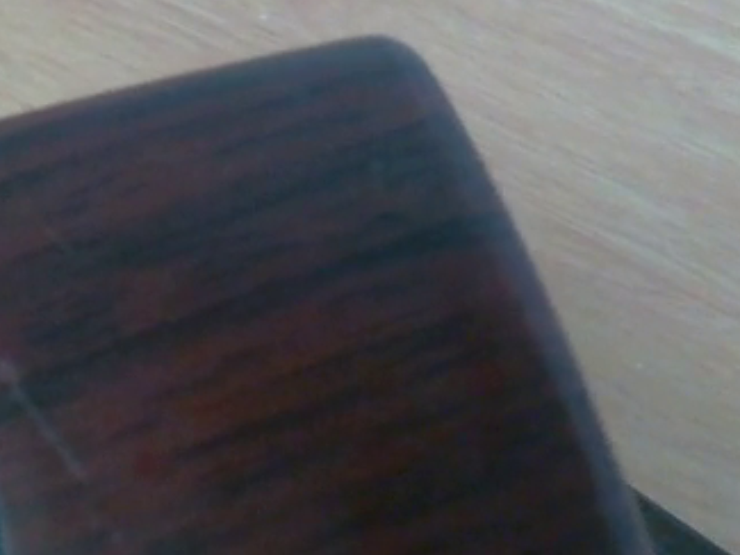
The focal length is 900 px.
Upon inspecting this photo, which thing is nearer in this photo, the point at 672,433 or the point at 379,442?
the point at 379,442

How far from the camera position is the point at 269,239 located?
0.067m

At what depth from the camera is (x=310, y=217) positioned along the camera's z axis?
6.8cm

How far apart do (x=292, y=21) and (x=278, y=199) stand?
0.215 meters

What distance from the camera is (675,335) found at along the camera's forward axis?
0.259m

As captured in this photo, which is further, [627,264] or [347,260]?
[627,264]

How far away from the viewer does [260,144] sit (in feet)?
0.227

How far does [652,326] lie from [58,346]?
0.219m

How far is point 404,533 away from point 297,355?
14mm

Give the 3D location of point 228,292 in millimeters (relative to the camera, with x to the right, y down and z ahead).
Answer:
(-10, 1, 65)

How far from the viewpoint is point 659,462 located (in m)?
0.246

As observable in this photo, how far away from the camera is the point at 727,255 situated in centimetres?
26.9

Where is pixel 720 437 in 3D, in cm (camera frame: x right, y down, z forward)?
(9.0, 4.1, 25.2)

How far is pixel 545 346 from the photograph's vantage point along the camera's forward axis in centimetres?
7.0

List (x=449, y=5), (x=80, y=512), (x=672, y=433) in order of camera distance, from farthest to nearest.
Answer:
(x=449, y=5)
(x=672, y=433)
(x=80, y=512)

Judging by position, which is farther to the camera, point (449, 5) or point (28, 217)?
point (449, 5)

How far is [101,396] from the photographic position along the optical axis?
0.202 ft

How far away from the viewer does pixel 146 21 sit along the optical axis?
26.1cm

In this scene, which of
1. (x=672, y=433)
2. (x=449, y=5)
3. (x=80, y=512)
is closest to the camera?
(x=80, y=512)

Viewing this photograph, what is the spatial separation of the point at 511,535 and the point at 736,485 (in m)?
0.204

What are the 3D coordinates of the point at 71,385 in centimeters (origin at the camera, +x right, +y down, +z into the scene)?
(-2.1, 0.8, 6.2)
